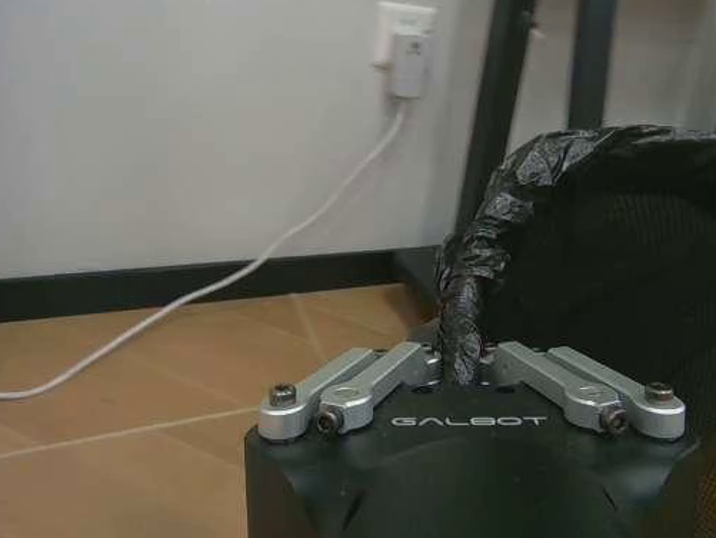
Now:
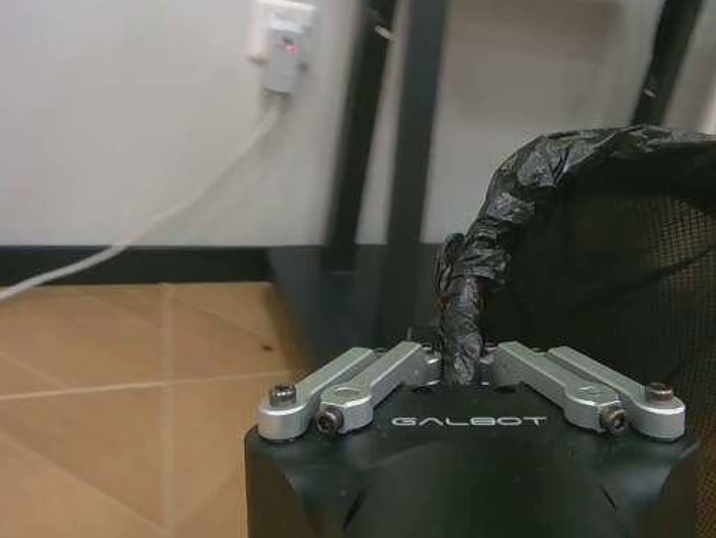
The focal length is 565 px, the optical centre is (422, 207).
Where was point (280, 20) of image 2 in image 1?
[404, 25]
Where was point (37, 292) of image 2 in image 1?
[187, 310]
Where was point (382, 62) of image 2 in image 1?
[521, 60]
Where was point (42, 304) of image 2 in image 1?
[193, 321]
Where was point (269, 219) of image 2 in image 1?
[390, 222]
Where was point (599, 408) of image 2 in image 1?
moved
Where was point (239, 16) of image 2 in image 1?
[367, 24]
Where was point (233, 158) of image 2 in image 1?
[359, 164]
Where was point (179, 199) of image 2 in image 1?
[309, 209]
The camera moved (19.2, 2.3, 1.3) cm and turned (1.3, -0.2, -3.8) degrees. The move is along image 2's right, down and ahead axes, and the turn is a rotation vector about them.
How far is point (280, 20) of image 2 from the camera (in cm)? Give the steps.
In image 1: (404, 25)
Lens distortion: small
Corrected for the turn = (404, 25) rotated by (-1.3, 0.2, 3.8) degrees = (418, 38)
Shift in x = 418 - 280 = 138 px
Pixels from centre = 418 - 422 = -4 px
Depth = (focal length * move right - pixels from centre * move ahead) / shift = (565 * 19.2 - (-4) * 1.3) / 138 = (10848 - (-5.2)) / 138 = 10853.2 / 138 = 78.6 cm
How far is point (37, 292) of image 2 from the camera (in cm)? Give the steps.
In image 1: (187, 310)
Lens distortion: small
Corrected for the turn = (187, 310) rotated by (-1.3, 0.2, 3.8) degrees = (182, 307)
Shift in x = 182 - 37 = 145 px
Pixels from centre = 182 - 422 = -240 px
Depth = (focal length * move right - pixels from centre * move ahead) / shift = (565 * 19.2 - (-240) * 1.3) / 145 = (10848 - (-312)) / 145 = 11160 / 145 = 77.0 cm
